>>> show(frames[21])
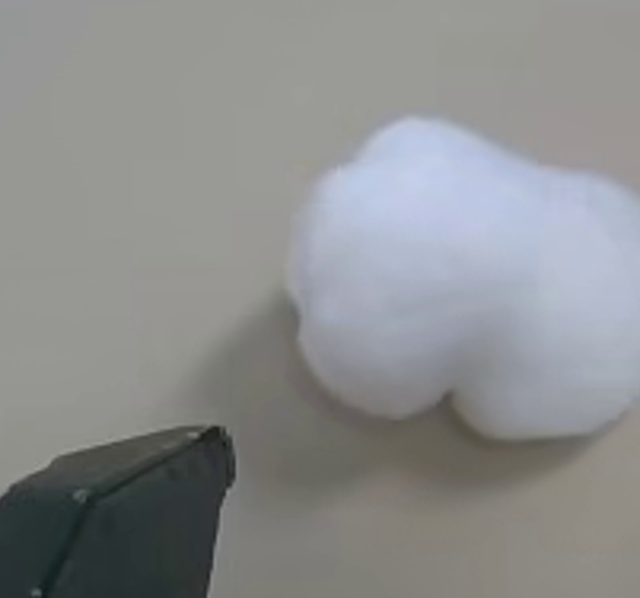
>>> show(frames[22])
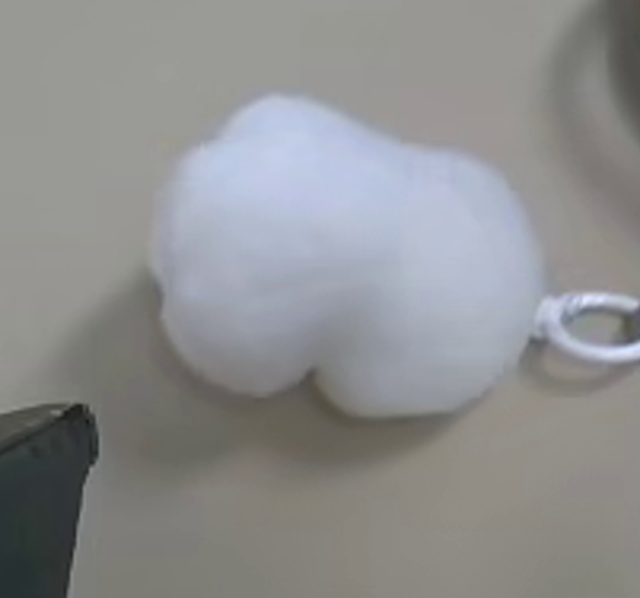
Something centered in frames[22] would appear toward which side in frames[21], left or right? right
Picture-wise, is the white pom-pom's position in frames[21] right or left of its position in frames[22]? right
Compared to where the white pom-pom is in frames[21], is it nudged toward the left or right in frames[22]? left
